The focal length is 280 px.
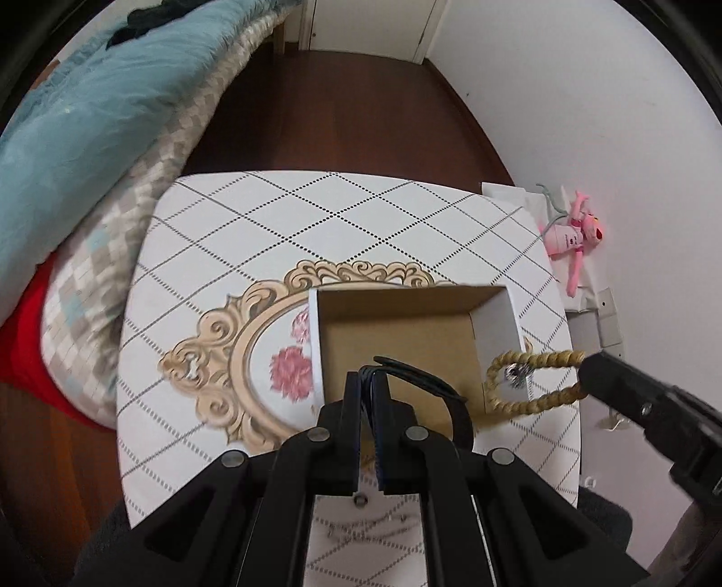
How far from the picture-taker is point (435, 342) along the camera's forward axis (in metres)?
0.272

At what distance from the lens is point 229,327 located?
0.785 ft

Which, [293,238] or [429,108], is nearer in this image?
[293,238]

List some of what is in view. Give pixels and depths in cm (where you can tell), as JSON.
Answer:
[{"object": "bracelet", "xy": [533, 361]}, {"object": "thin dark band", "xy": [433, 384]}, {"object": "white table", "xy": [316, 217], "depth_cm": 29.6}, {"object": "blue blanket", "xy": [90, 127]}, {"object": "open white cardboard box", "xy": [497, 316], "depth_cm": 24.7}]

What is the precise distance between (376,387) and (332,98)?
1.437 m

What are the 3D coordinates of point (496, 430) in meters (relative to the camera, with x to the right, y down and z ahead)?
(0.146, 0.134, 0.255)

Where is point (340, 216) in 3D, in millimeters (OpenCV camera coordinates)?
(-25, -103, 303)

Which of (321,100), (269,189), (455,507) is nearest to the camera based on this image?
(455,507)

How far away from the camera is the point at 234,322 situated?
0.242m

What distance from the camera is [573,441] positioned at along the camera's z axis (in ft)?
0.873

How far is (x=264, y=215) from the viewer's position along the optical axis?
285mm

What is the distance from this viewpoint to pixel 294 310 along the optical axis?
0.258 metres

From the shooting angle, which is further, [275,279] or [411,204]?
[411,204]

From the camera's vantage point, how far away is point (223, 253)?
261 millimetres

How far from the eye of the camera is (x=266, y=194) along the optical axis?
0.294 metres

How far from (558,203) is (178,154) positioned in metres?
1.014

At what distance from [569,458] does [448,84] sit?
1926 millimetres

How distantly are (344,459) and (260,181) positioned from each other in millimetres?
324
